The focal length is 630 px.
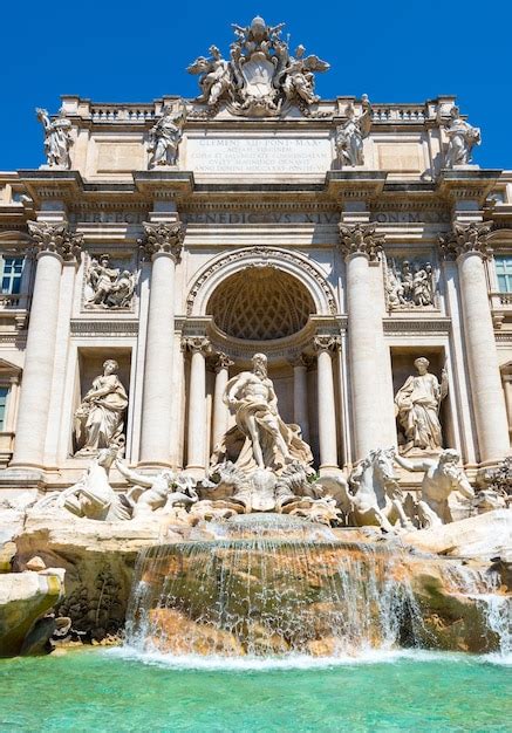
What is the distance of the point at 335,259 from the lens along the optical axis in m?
21.1

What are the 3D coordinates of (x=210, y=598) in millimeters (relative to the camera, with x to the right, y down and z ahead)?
(-724, 3685, 9961)

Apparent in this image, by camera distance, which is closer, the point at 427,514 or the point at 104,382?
the point at 427,514

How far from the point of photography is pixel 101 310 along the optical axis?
20.5m

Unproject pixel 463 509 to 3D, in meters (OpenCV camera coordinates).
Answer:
(4.92, 3.40, 14.91)

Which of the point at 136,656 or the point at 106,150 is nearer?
the point at 136,656

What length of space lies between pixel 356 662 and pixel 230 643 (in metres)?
1.91

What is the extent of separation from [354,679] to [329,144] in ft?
63.9

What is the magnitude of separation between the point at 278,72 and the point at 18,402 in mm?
15524

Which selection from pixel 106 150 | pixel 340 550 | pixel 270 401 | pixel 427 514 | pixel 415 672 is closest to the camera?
pixel 415 672

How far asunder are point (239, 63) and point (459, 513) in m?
18.3

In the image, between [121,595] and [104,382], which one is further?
[104,382]

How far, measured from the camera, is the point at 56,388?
19.2 metres

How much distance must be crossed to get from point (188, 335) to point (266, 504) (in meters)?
6.65

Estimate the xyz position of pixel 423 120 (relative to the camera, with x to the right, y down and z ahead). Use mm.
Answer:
(6209, -9140, 23297)

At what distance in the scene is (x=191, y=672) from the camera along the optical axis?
8.02m

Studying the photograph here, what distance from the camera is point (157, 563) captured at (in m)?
10.5

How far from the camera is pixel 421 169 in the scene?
74.4 ft

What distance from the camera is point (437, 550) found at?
12.0 m

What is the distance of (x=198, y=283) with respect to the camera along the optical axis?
818 inches

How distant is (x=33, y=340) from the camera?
758 inches

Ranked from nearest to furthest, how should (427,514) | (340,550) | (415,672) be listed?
1. (415,672)
2. (340,550)
3. (427,514)

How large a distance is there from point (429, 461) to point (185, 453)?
7.76m
